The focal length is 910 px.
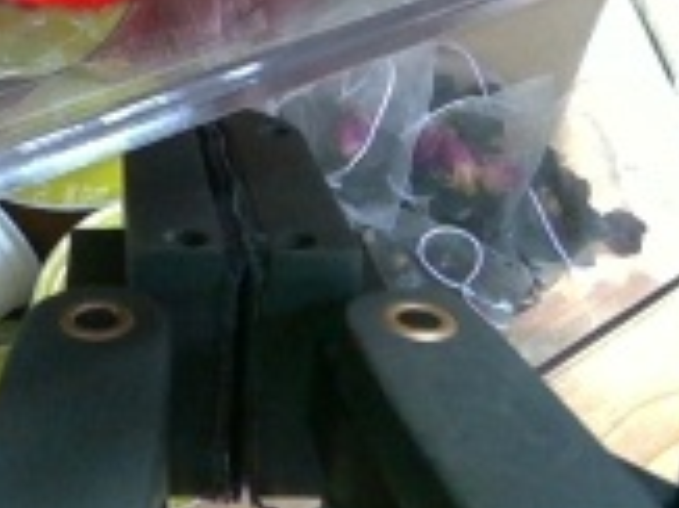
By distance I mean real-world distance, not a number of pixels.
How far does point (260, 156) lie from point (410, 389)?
0.043m

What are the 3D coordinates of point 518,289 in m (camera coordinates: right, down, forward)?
(0.046, 0.009, 0.258)

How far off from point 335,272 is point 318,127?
154 millimetres

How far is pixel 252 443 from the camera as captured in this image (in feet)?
0.287

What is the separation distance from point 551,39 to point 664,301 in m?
0.123

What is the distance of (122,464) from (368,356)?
0.93 inches

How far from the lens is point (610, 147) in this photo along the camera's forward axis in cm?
27.8

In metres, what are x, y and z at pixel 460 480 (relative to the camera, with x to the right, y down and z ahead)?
(0.007, 0.015, 0.063)

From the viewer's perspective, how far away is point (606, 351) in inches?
13.07

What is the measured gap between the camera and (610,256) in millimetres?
270

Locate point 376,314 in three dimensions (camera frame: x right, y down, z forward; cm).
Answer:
(0.3, 0.5, 8.2)

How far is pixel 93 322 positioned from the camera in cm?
7.7

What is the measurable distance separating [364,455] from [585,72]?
222mm

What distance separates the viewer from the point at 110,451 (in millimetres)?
62

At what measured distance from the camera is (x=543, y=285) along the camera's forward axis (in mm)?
261

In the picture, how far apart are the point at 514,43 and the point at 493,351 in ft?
0.687

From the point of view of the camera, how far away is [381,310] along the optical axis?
0.083 metres

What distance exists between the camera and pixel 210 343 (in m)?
0.084
